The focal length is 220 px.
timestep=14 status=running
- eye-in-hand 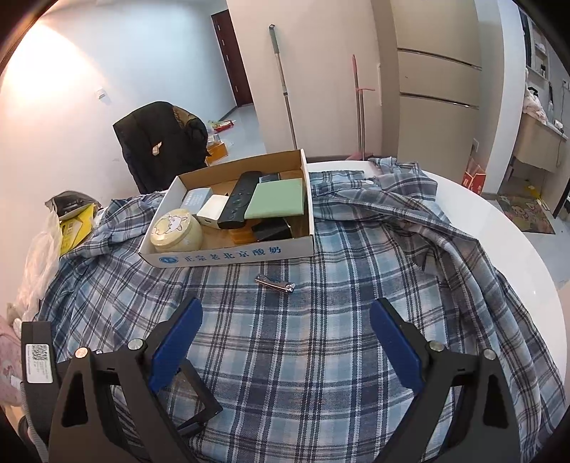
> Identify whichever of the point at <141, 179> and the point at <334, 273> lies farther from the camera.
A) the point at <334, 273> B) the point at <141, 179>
B) the point at <141, 179>
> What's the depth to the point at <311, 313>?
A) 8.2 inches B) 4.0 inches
A) 8.2 inches
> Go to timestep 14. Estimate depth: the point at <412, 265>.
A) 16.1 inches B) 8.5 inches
B) 8.5 inches
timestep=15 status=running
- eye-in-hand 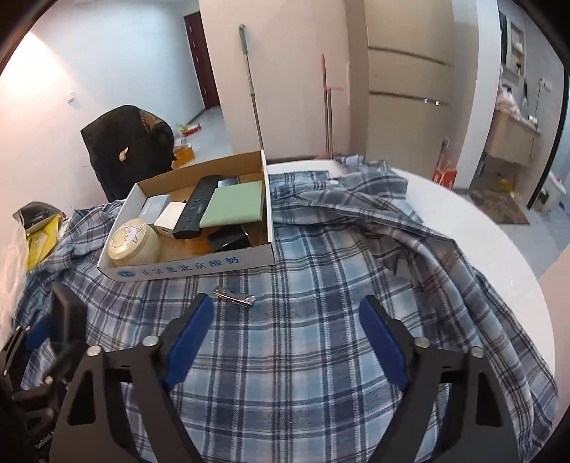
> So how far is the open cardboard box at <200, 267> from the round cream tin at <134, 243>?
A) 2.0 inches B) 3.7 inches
B) 3.7 inches
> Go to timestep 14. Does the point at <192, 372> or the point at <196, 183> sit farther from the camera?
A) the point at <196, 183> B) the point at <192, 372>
A) the point at <196, 183>
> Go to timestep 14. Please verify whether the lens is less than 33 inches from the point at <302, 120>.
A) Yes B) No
B) No
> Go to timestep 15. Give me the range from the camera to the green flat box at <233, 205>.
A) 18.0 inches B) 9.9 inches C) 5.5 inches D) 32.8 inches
B) 9.9 inches
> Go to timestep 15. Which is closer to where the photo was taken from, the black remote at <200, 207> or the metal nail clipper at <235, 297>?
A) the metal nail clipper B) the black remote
A) the metal nail clipper
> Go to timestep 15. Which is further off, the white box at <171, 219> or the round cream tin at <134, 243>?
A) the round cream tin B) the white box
B) the white box
